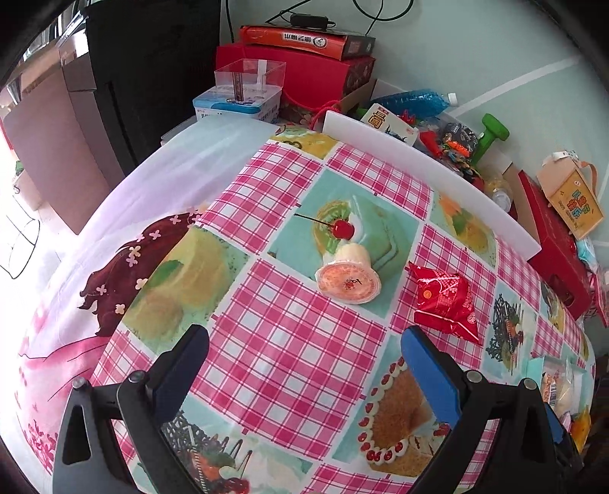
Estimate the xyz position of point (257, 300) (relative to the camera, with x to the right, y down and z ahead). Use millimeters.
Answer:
(-36, 31, 180)

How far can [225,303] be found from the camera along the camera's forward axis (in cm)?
17.5

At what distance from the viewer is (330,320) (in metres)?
0.18

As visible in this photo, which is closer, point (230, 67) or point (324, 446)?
point (324, 446)

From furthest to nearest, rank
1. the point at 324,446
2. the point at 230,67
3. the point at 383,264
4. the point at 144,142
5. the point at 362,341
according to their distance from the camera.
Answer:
1. the point at 144,142
2. the point at 230,67
3. the point at 383,264
4. the point at 362,341
5. the point at 324,446

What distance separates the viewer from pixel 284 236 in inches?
7.98

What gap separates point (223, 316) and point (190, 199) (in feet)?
0.41

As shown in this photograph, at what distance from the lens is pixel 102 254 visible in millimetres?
168

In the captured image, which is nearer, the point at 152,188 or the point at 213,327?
the point at 213,327

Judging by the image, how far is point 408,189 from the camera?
24.2 cm

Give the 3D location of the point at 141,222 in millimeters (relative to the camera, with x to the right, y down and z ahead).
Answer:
(-162, -39, 190)

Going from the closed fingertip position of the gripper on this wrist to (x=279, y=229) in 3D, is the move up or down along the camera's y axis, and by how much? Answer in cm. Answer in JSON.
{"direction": "up", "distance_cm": 6.3}

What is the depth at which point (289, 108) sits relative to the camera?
0.40 m

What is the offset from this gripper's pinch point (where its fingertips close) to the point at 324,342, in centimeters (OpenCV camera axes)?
(1.6, 2.8, 4.1)

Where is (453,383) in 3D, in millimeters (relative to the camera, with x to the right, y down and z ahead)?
(53, 43, 62)

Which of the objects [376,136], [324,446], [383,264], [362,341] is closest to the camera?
[324,446]

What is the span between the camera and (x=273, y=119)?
1.313 ft

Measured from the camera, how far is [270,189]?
218mm

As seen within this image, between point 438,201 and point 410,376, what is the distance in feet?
0.66

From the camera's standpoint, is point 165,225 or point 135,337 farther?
point 165,225

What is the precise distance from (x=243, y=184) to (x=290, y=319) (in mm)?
138

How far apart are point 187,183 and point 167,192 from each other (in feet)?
0.08

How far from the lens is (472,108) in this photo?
1.154 ft

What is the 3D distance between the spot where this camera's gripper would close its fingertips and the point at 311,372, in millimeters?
56

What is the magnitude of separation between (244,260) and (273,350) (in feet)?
0.25

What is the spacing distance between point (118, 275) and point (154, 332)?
0.219 ft

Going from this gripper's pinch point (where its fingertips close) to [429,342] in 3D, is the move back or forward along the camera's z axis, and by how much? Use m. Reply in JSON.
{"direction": "back", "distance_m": 0.041}
